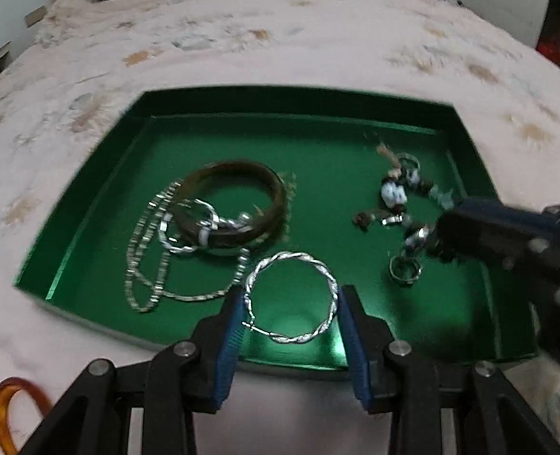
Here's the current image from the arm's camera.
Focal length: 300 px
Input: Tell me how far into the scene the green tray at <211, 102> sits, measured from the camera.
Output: 256 mm
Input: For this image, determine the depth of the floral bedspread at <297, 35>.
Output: 395 mm
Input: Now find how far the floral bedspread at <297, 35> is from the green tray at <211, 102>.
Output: 250 mm
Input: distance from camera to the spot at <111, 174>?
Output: 224 mm
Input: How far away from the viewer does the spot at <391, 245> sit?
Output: 174 mm
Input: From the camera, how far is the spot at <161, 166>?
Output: 228 mm
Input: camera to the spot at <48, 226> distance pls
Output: 158 mm
